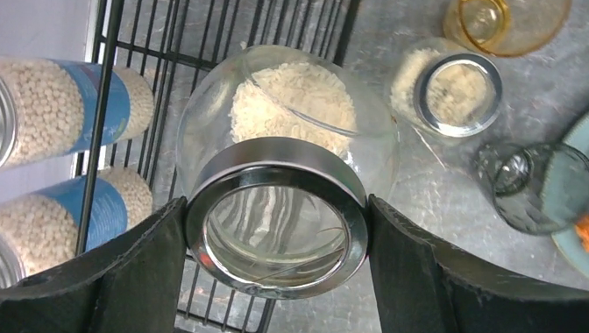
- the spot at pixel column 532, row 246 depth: 42.9 cm.
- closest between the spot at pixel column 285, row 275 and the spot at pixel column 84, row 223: The spot at pixel column 285, row 275.
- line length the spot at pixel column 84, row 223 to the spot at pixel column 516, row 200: 33.6 cm.
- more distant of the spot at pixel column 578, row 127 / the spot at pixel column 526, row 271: The spot at pixel column 526, row 271.
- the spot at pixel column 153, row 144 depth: 45.2 cm.
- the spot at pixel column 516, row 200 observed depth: 33.3 cm.
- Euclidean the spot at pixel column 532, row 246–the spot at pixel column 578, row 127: 13.9 cm.
